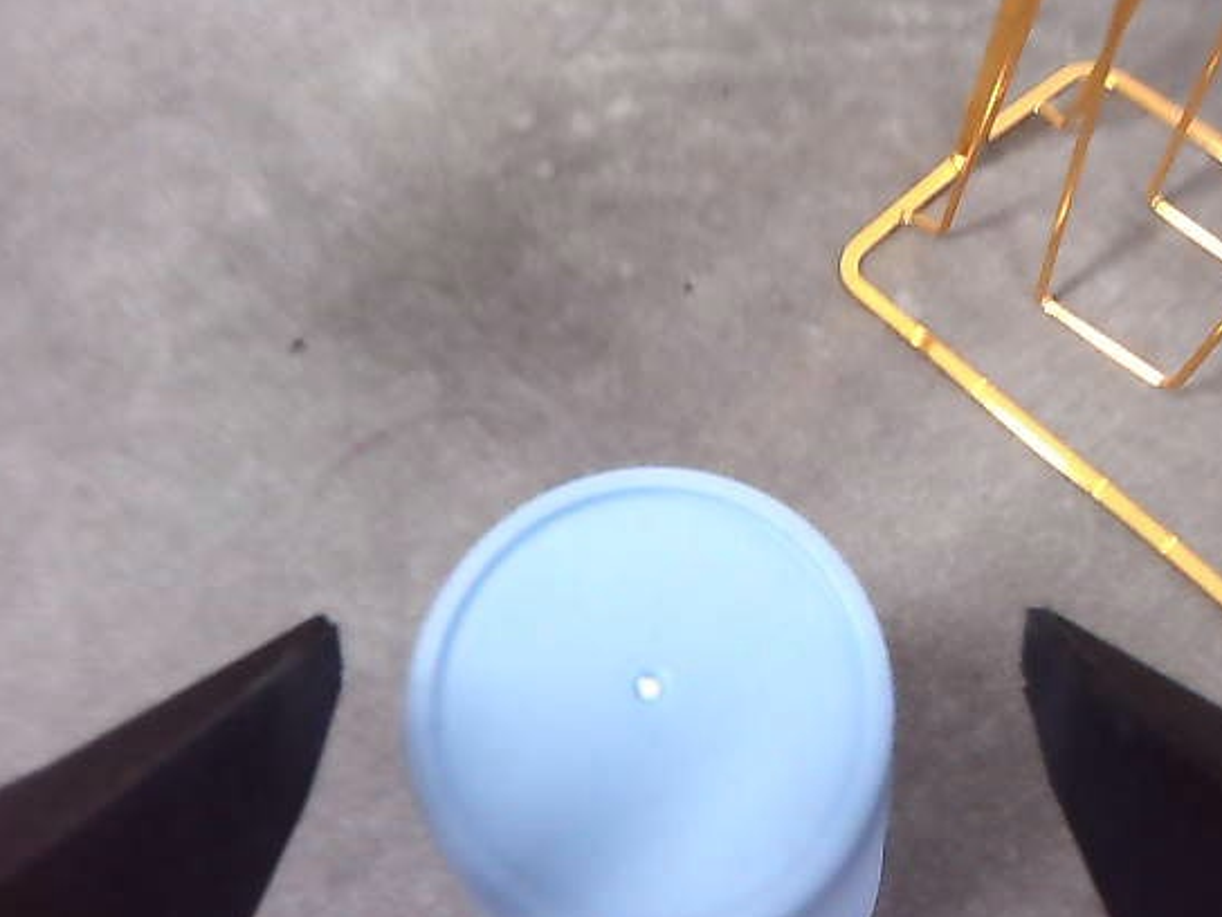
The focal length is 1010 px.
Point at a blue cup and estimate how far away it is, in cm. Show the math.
Position in the image: (650, 720)
Endpoints: (407, 706), (892, 706)
Size in pixels = 892 - 407 = 485 px
Real size: about 5.6 cm
Depth = focal length * real size / size in pixels = 1010 * 5.6 / 485 = 11.7 cm
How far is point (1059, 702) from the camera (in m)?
0.111
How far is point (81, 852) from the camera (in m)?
0.078
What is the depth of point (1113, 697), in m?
0.099
